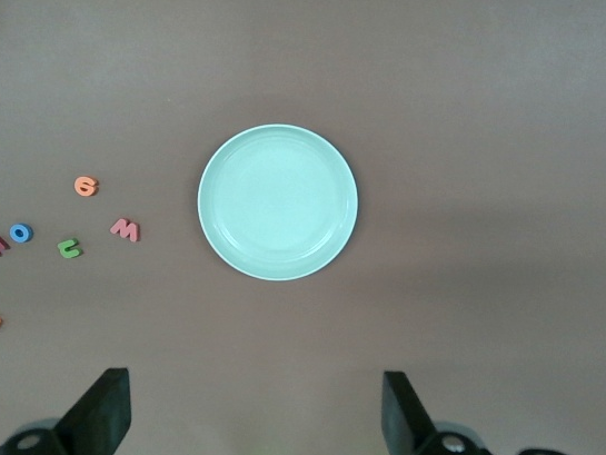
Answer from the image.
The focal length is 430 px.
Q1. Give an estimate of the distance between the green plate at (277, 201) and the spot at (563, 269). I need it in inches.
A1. Around 15.7 inches.

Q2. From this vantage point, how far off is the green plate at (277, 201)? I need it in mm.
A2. Roughly 556 millimeters.

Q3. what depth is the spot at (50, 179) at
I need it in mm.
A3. About 547 millimeters from the camera.

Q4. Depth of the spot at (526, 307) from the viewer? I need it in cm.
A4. About 60.6 centimeters.

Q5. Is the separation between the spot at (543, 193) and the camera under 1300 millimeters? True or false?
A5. true

